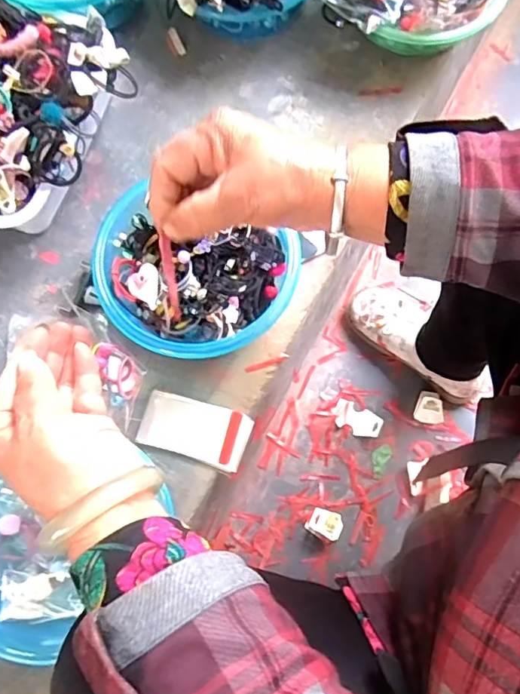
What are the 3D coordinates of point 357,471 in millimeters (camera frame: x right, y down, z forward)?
(151, 191, 762)

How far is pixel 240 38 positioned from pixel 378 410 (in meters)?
0.563

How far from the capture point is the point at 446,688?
21.4 centimetres

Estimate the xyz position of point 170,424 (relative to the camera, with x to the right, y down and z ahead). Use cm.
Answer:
(-10.0, 9.4, 61.9)

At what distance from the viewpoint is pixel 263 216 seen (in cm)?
30.9

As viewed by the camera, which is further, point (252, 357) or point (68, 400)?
point (252, 357)

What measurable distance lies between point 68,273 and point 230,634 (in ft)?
1.774

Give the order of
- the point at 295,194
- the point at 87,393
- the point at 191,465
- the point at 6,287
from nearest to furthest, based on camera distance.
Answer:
the point at 295,194 → the point at 87,393 → the point at 191,465 → the point at 6,287

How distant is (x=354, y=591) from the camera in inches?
15.84

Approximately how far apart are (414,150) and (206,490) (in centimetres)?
43.6

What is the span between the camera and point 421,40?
676mm

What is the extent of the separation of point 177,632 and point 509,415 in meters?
0.271

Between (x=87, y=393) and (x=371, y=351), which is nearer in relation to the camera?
(x=87, y=393)

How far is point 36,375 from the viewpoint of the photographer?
1.072ft

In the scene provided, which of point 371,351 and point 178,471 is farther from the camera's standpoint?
point 371,351

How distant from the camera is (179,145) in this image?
318mm

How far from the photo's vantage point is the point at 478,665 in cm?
20.0

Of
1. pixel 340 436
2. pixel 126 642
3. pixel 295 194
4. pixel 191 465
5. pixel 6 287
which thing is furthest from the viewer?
pixel 340 436

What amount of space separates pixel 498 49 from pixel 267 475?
35.21 inches

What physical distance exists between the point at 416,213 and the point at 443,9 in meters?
0.502

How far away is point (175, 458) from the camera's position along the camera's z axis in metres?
0.613

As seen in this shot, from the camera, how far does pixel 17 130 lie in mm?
621

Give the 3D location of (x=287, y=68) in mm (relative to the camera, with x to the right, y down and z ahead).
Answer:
(45, -378, 755)
